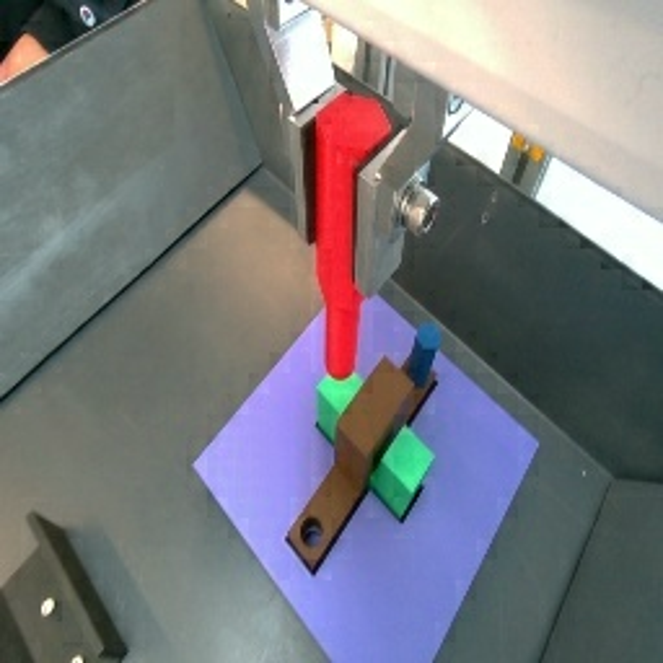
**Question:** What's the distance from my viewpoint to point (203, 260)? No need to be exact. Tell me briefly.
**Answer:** Around 0.54 metres.

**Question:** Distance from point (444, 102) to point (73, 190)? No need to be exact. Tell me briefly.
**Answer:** About 0.52 metres, straight-line.

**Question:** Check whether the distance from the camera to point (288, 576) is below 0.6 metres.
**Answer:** yes

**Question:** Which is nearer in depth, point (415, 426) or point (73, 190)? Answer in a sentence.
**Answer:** Point (415, 426) is closer to the camera.

